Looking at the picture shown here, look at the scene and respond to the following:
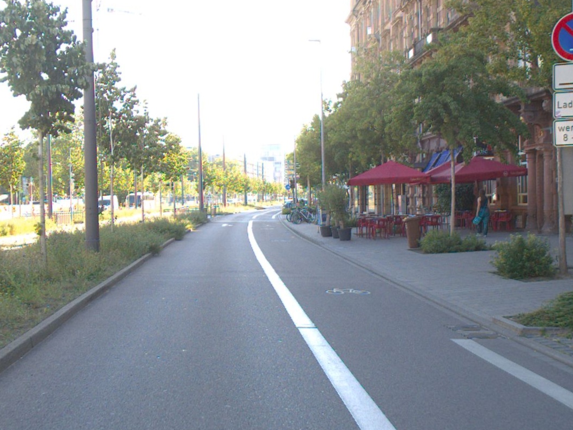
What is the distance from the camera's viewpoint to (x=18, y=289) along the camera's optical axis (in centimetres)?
1265

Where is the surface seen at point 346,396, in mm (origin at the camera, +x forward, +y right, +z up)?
(7437, 508, -1457)

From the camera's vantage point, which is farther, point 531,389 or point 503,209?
point 503,209

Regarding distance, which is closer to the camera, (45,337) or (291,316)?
(45,337)

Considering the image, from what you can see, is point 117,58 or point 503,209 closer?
point 117,58

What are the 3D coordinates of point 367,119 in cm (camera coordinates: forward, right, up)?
(3641, 337, 376)

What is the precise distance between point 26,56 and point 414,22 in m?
38.5

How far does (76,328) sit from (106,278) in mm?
6378

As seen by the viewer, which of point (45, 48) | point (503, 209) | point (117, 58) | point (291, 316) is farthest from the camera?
point (503, 209)

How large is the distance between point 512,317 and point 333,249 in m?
17.9

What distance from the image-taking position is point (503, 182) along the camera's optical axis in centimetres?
3560

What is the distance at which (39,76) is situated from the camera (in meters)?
15.4

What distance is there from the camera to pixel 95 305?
44.0ft

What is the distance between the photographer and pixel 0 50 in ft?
52.9

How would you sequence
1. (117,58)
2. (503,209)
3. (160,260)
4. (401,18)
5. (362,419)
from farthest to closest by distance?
1. (401,18)
2. (503,209)
3. (117,58)
4. (160,260)
5. (362,419)

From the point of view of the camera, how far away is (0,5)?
15689 millimetres

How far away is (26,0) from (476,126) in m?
12.9

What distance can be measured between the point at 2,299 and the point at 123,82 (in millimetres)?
15116

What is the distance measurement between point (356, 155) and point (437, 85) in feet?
42.1

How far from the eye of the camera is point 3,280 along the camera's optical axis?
14.1 meters

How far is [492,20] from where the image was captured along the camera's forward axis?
685 inches

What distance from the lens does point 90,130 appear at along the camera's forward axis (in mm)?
21209

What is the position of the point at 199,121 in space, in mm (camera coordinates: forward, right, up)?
(69980, -7011, 7149)
